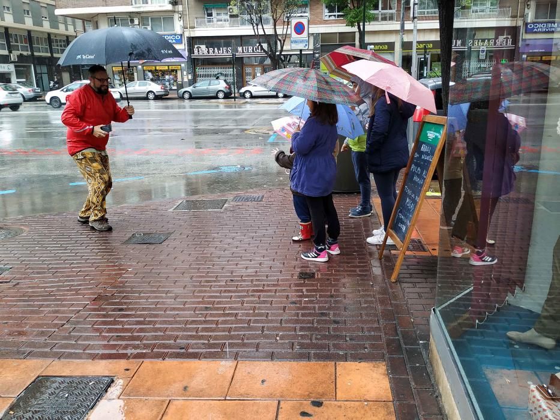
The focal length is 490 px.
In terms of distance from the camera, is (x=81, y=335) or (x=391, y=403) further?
(x=81, y=335)

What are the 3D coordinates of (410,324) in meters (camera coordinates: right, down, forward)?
(0.99, 0.87, 3.71)

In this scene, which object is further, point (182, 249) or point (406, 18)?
point (406, 18)

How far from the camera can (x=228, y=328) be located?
147 inches

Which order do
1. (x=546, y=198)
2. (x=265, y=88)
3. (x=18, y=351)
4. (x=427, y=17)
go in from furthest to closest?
1. (x=427, y=17)
2. (x=265, y=88)
3. (x=18, y=351)
4. (x=546, y=198)

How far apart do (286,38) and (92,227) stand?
34531 mm

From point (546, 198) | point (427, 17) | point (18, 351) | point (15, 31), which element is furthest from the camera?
point (15, 31)

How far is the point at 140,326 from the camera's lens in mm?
3811

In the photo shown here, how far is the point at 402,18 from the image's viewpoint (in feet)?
47.3

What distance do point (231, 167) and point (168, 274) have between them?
610 cm

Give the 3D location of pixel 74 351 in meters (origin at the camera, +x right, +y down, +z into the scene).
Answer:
(-1.46, 1.01, 3.48)

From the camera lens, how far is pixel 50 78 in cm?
5056

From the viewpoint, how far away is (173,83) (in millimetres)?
41625

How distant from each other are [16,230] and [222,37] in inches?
1449

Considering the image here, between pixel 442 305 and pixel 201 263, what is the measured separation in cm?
269

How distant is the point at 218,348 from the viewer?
3.46m

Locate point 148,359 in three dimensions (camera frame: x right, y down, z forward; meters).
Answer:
(-0.90, 1.02, 3.35)

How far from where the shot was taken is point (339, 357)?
3297 mm

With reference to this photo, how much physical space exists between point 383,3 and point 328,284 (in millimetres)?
36465

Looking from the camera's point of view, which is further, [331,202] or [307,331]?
[331,202]

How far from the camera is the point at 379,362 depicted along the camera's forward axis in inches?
127

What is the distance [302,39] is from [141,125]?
995 centimetres

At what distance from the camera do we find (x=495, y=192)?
292 centimetres
